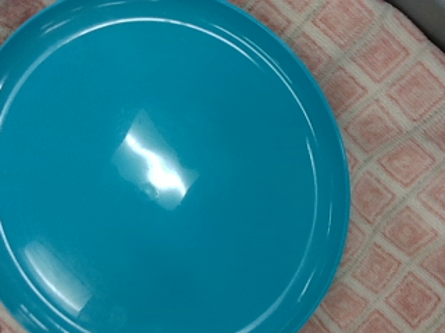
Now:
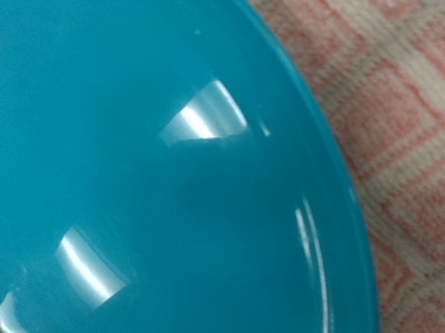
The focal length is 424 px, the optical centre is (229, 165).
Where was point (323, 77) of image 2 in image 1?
[314, 75]
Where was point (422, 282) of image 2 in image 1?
[363, 164]
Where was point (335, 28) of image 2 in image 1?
[319, 54]
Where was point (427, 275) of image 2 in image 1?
[365, 161]
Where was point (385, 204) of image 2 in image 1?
[346, 129]
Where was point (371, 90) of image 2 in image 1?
[336, 80]
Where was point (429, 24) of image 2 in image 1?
[357, 51]
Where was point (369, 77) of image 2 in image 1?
[334, 74]
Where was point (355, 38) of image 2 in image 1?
[327, 57]
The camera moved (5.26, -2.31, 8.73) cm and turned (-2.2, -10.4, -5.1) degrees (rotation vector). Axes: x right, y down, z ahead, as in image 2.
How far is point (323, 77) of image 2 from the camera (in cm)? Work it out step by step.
Same point in image 1: (314, 75)
Lens distortion: small
With the camera's turn undone = (314, 75) rotated by (2.2, 10.4, 5.1) degrees = (408, 64)
Parallax in x = 408 − 323 = 85 px
Pixels from centre = 408 − 229 = 179 px
Depth = (focal length × move right − pixels from centre × move ahead) ÷ parallax = (424 × 5.26 − 179 × 8.73) ÷ 85 = (2230.24 − 1562.67) ÷ 85 = 667.57 ÷ 85 = 7.9 cm
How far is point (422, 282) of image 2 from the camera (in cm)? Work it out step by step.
Same point in image 1: (363, 164)
Lens distortion: small
With the camera's turn undone = (363, 164) rotated by (2.2, 10.4, 5.1) degrees = (454, 163)
Parallax in y = 163 − 282 = -119 px
Pixels from centre = 163 − 165 = -2 px
Depth = (focal length × move down − pixels from centre × move ahead) ÷ parallax = (424 × (-2.31) − (-2) × 8.73) ÷ (-119) = (-979.44 − (-17.46)) ÷ (-119) = -961.98 ÷ (-119) = 8.1 cm
